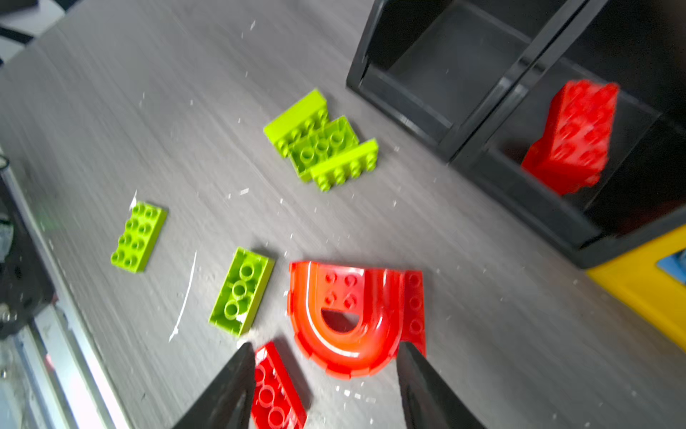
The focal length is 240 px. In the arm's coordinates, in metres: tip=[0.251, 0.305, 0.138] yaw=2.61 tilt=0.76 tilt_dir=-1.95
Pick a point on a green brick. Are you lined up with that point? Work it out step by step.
Green brick: pixel (240, 291)
Where the gripper would land if lowered vertically: (352, 320)
Gap right in the image ≈ -0.100 m
Gap up in the image ≈ 0.021 m
Image right, in the arm's axes = (cos(yaw), sin(yaw)) = (cos(2.61), sin(2.61)) = (-0.862, 0.507)
Image up, in the arm's axes = (-sin(yaw), cos(yaw)) = (-0.507, -0.862)
Move = gap right × image right + gap up × image up = -0.100 × (-0.862, 0.507) + 0.021 × (-0.507, -0.862) = (0.076, -0.069) m
Target = tip + move = (0.251, 0.305) + (0.076, -0.069) = (0.327, 0.236) m
Length of the move = √(0.076² + (-0.069)²) = 0.103 m
Lined up (within 0.02 m)? 0.103 ≥ 0.02, so no
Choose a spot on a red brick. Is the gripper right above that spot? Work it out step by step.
Red brick: pixel (276, 389)
Where the gripper would land if lowered vertically: (352, 320)
Gap right in the image ≈ -0.061 m
Gap up in the image ≈ -0.049 m
Image right, in the arm's axes = (cos(yaw), sin(yaw)) = (cos(2.61), sin(2.61)) = (-0.862, 0.507)
Image up, in the arm's axes = (-sin(yaw), cos(yaw)) = (-0.507, -0.862)
Move = gap right × image right + gap up × image up = -0.061 × (-0.862, 0.507) + (-0.049) × (-0.507, -0.862) = (0.077, 0.011) m
Target = tip + move = (0.251, 0.305) + (0.077, 0.011) = (0.328, 0.316) m
Length of the move = √(0.077² + 0.011²) = 0.078 m
Lined up (within 0.02 m)? 0.078 ≥ 0.02, so no
